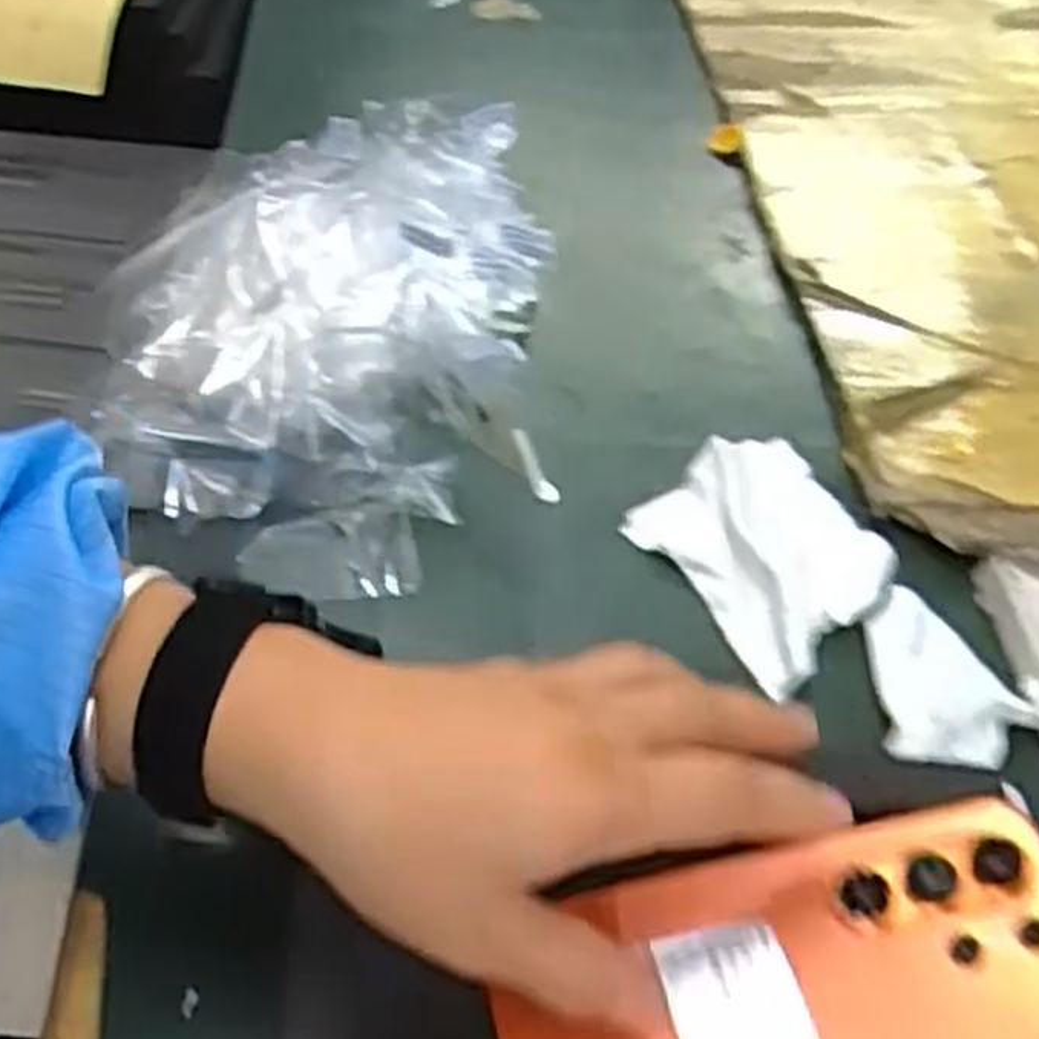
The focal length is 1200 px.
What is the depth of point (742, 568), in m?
0.48
